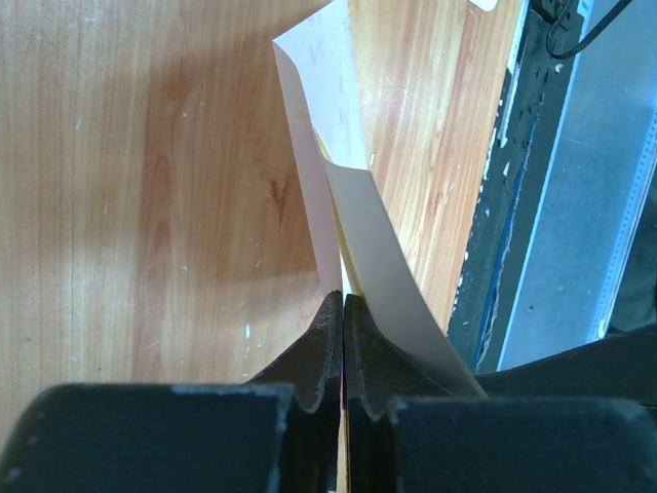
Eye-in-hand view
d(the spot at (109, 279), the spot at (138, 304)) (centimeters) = 1.7
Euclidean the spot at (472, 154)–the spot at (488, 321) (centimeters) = 18.0
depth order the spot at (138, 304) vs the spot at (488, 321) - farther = spot at (488, 321)
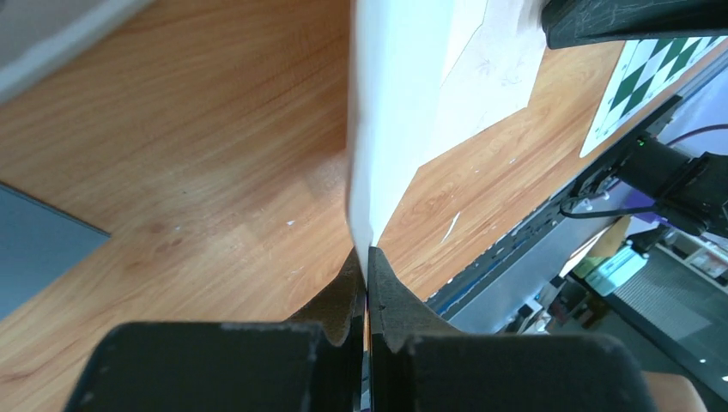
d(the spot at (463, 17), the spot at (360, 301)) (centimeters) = 13.2
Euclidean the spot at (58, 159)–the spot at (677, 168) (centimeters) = 56.4
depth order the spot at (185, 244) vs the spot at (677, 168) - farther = spot at (677, 168)
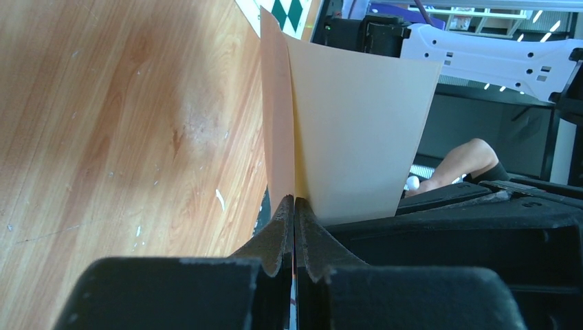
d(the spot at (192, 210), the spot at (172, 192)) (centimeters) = 3.7
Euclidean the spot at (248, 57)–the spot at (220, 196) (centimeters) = 15.1
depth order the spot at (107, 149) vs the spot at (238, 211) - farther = spot at (238, 211)
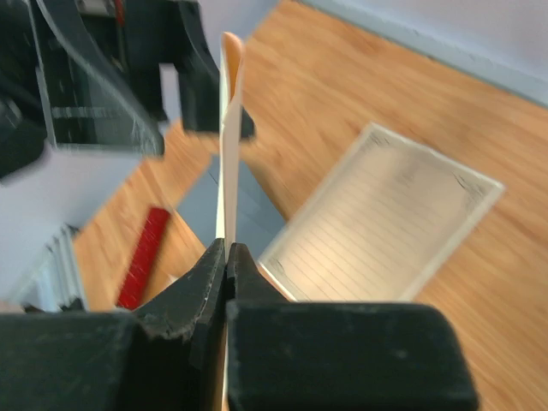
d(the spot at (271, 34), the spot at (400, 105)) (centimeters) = 33.2
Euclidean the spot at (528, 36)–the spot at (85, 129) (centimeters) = 45.2
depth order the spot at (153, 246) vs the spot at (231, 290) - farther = spot at (153, 246)
